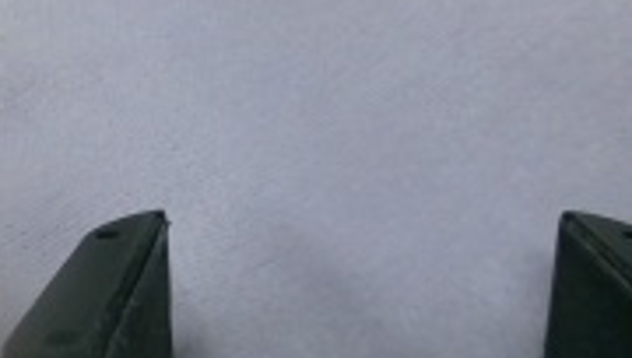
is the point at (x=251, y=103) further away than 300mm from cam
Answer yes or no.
No

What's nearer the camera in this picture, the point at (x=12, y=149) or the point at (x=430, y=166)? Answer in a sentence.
Pretty sure it's the point at (x=430, y=166).

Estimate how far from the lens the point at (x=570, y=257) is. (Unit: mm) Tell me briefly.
About 94mm from the camera.

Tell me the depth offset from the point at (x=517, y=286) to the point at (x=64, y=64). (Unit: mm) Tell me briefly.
Roughly 55mm.

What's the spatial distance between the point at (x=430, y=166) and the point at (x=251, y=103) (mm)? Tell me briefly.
~39mm

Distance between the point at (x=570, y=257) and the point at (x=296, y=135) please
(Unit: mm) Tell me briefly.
Best guess: 59mm.

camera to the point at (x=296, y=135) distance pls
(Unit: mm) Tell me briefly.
139mm or so.

